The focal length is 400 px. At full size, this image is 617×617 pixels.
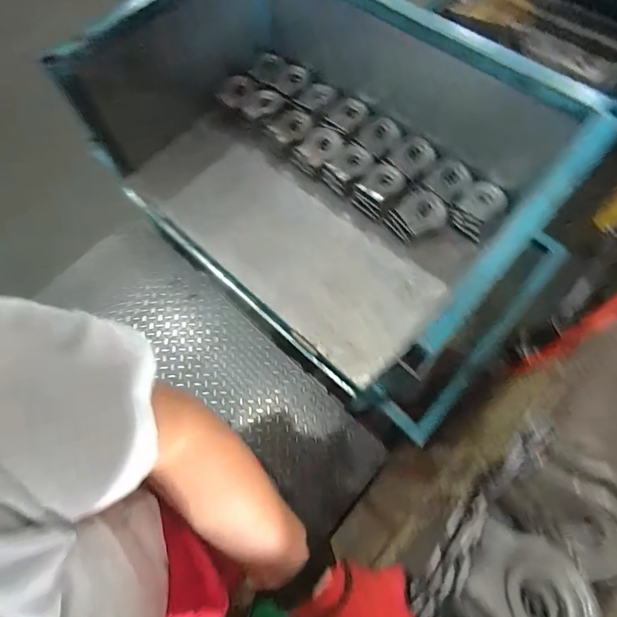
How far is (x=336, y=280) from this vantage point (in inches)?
44.30

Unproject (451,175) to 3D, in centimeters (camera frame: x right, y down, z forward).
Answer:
(37.2, -35.3, 103.2)

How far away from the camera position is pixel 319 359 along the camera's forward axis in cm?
97.9

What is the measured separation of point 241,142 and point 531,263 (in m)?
0.865

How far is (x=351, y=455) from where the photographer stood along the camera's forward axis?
122.8 cm

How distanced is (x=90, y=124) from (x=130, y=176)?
0.168 meters

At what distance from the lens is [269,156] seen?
113.3 cm

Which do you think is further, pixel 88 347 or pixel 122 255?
pixel 122 255

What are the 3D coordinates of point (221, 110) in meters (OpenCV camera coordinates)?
(-0.253, -0.582, 1.093)

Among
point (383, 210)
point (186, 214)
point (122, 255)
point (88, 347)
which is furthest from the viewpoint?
point (122, 255)

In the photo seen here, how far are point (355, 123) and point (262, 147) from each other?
0.903 ft

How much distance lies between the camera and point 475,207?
41.61 inches

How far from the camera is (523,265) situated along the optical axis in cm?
107.8

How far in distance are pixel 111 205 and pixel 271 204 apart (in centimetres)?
48.7

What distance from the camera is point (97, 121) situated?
3.150 feet

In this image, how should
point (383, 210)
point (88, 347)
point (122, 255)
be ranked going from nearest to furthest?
point (88, 347) < point (383, 210) < point (122, 255)

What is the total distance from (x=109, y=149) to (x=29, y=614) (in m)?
1.127

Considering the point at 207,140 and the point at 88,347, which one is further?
the point at 207,140

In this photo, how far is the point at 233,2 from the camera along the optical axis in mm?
921

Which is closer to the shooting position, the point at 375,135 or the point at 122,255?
the point at 375,135

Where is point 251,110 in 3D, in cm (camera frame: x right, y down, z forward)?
(-16.7, -57.9, 109.3)

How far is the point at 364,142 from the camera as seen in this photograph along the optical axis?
3.493 ft

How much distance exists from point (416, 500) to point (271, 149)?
0.939 meters
